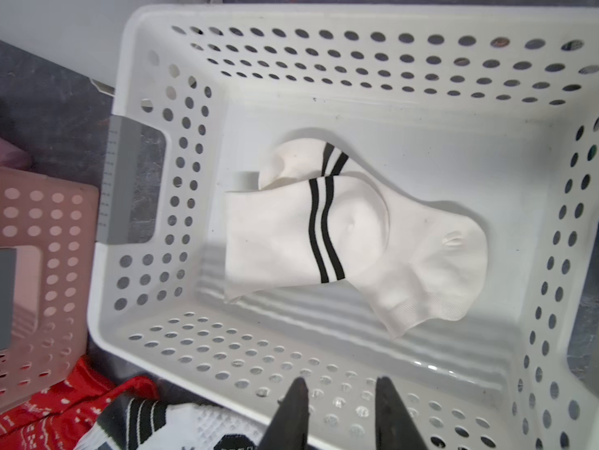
> to point at the white basket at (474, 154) how must the gripper move in left right and up down
I need it in cm. Roughly is fine. Say it as you would aloud.
Right nine centimetres, up five centimetres
> left or right for the white sock at (308, 231)
Left
> From the tips of the fingers, how far forward along the approach axis is the white basket (cm)? Roughly is fine. Say it as you would aloud.
Thirteen centimetres
